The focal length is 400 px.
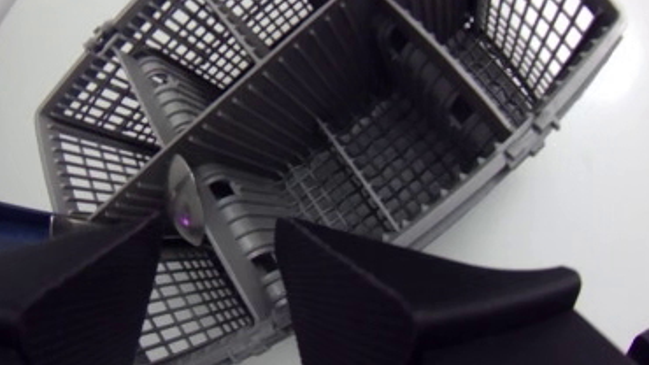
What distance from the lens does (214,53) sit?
0.21 m

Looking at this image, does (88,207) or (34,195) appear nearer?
(88,207)

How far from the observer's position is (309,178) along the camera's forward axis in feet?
0.70

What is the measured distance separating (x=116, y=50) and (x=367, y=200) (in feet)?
0.48

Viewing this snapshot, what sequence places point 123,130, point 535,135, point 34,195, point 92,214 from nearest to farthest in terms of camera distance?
point 535,135 → point 92,214 → point 123,130 → point 34,195

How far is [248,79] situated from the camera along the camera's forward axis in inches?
5.05

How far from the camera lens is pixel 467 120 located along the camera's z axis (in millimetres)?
136

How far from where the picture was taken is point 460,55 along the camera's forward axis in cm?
21.4

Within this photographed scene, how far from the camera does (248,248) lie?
0.479ft

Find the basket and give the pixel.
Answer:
[411, 102]

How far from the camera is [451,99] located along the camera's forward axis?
136 millimetres

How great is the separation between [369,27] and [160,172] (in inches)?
3.88

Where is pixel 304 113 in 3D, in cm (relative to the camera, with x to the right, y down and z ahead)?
(-0.9, -3.0, 17.4)

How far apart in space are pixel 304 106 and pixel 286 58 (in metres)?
0.04

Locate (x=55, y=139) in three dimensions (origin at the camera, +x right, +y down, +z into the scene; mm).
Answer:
(-132, -18, 163)

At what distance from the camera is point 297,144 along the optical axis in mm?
196

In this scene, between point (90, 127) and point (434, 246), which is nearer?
point (90, 127)

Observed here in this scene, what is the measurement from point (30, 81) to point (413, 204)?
0.41m
